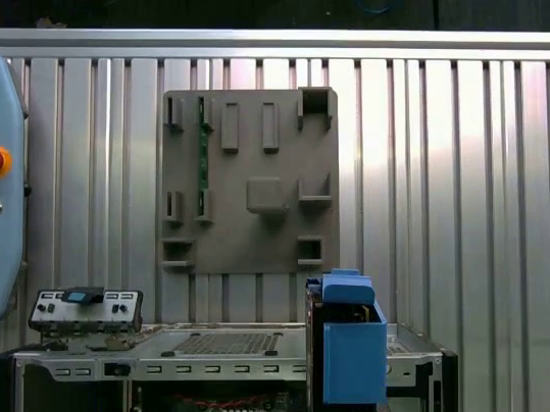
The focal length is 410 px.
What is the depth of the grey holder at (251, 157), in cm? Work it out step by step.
Physical size ≈ 21.3 cm
Edges: (250, 91), (250, 272)
Size in pixels = 272 − 91 = 181 px
Depth = focal length × physical size ÷ size in pixels = 410 × 21.3 ÷ 181 = 48.2 cm
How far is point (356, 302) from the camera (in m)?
0.131
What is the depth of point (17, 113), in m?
0.432
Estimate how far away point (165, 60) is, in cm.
48.1
